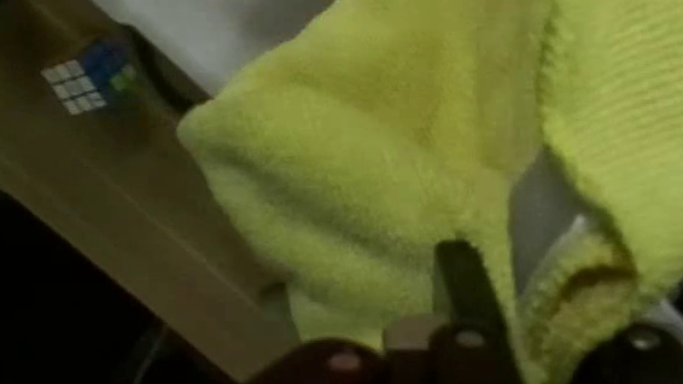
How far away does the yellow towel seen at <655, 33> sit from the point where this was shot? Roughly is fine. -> 13 centimetres
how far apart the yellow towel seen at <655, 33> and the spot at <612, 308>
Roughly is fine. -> 4 centimetres
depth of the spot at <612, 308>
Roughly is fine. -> 13 centimetres
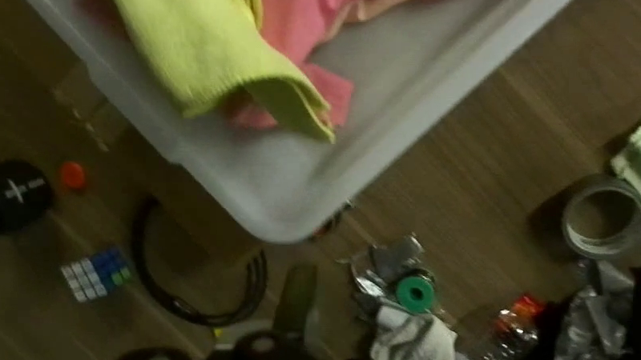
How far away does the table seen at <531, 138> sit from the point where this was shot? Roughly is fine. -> 66 centimetres
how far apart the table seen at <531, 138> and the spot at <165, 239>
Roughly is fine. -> 53 centimetres
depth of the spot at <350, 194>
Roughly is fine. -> 37 centimetres
